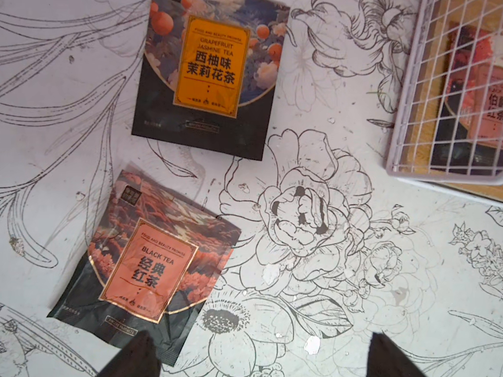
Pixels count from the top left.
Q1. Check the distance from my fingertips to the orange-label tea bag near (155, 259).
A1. Roughly 0.099 meters

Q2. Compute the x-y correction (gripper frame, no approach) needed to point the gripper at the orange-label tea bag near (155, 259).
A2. 0.063 meters left; 0.027 meters down

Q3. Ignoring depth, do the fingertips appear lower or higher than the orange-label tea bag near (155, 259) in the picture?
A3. Lower

